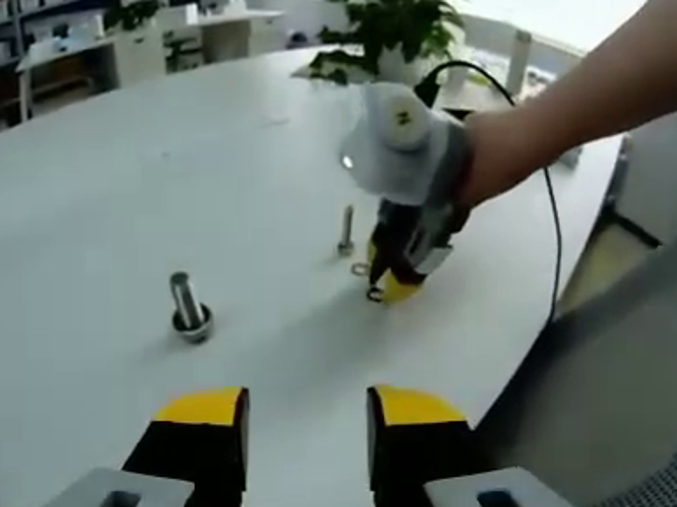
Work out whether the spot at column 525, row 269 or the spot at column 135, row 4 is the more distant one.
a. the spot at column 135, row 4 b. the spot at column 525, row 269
a
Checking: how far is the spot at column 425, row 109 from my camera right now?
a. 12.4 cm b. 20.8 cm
b
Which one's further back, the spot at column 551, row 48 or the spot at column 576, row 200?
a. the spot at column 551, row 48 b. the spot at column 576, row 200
a
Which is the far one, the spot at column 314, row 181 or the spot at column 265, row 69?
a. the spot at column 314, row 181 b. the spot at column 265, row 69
b
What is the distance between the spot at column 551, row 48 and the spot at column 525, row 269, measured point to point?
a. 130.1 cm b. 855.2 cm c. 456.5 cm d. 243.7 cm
d
